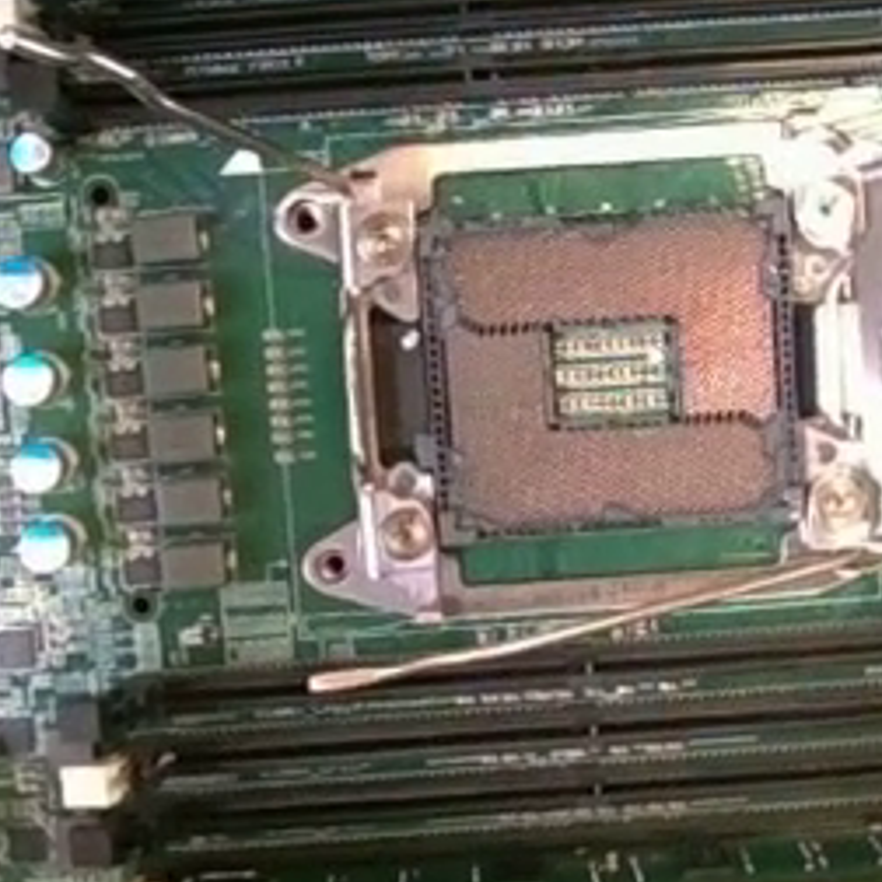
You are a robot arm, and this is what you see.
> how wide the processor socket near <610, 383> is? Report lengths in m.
0.057 m
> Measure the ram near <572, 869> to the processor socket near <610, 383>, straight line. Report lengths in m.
0.078 m
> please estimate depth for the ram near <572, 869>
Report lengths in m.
0.219 m
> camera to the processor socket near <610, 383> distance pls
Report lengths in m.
0.222 m
